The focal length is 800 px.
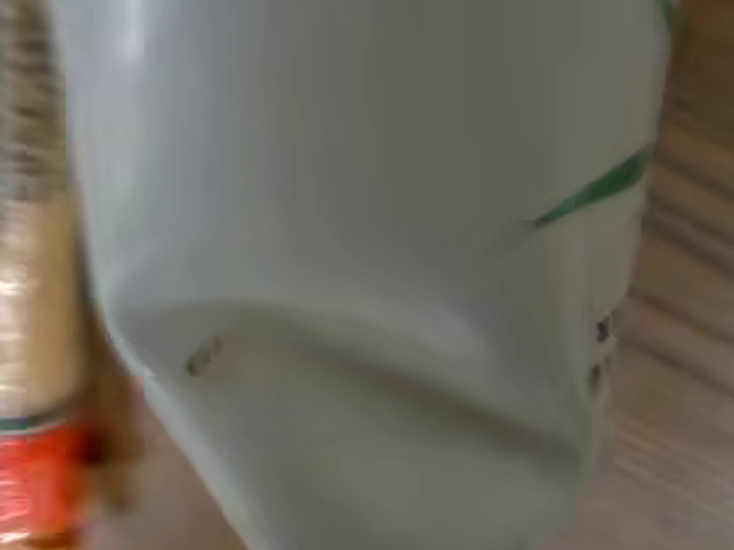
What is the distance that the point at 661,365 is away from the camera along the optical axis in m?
0.131

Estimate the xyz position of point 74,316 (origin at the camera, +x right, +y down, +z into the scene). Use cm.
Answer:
(-6.1, 0.9, 16.7)

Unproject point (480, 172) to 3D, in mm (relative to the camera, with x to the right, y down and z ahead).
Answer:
(16, -14, 111)

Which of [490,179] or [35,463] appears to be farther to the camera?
[35,463]

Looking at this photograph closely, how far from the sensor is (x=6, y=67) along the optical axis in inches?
4.70

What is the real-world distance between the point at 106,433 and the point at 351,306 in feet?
0.408

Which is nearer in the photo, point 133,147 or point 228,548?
point 133,147

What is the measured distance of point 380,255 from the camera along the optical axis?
0.109 meters

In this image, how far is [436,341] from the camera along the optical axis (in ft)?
0.372

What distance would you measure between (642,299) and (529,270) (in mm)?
21

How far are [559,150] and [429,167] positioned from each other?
0.021 meters

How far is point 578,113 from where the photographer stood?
0.113m

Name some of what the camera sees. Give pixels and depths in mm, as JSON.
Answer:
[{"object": "pouch", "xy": [358, 196], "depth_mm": 106}]

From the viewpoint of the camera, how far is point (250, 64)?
0.105 metres

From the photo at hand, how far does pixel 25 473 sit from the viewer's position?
0.620 ft

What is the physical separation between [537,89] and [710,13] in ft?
0.079

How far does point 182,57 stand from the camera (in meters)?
0.109

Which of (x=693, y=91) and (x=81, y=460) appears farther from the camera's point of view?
(x=81, y=460)
